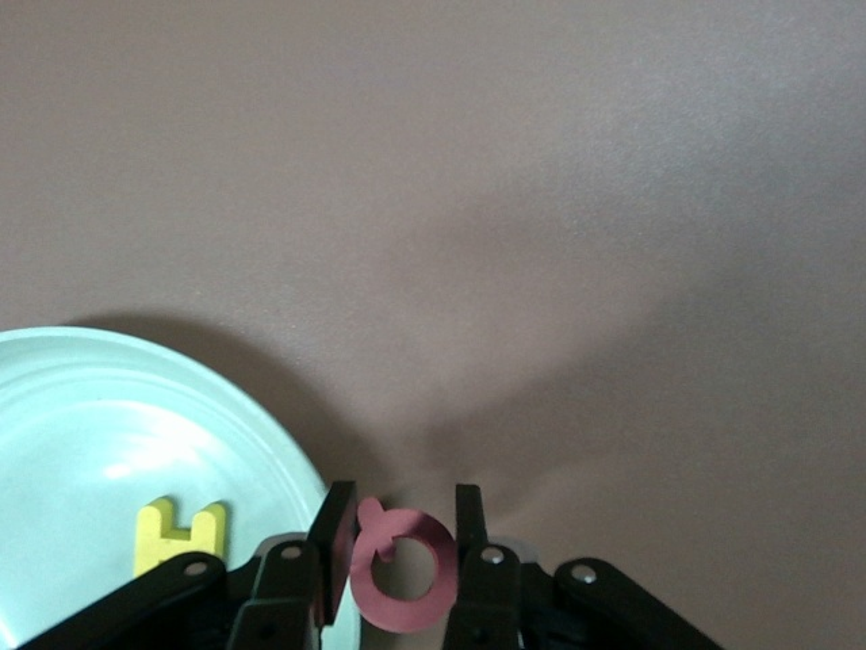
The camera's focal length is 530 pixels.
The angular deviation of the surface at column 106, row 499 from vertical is 89°.
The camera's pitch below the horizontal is 87°.
